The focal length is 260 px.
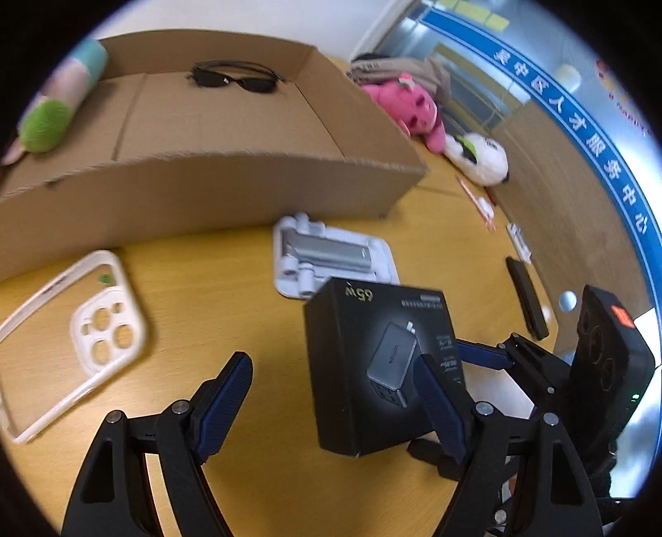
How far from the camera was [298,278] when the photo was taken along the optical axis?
0.553ft

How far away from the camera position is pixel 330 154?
0.275 m

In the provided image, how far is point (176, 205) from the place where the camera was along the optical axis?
0.117 meters

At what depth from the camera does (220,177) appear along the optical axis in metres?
0.112

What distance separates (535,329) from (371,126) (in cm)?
42.4

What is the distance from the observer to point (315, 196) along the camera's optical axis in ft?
0.558

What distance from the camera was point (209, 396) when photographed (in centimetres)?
7.8

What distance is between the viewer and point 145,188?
91 mm

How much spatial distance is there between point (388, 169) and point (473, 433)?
0.542 ft

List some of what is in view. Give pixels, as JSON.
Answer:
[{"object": "clear phone case", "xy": [70, 330]}]

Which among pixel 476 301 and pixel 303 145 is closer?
pixel 303 145

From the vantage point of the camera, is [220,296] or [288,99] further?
[288,99]

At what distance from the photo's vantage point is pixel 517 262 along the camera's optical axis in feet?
1.371

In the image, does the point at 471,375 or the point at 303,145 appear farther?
the point at 303,145

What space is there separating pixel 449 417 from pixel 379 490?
12.1cm

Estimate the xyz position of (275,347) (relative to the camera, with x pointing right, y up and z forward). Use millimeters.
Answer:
(-36, -38, 155)

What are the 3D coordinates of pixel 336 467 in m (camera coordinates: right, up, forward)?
(0.003, -0.117, 0.134)

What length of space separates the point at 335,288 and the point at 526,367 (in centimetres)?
17.1
